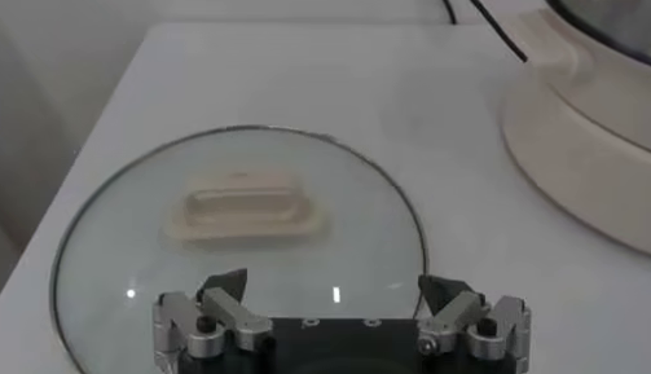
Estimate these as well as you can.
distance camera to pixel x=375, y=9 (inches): 25
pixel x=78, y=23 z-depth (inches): 24
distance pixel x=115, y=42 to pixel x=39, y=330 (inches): 19
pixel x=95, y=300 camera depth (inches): 12
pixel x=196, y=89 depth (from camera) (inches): 20
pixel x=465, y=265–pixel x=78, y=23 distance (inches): 25
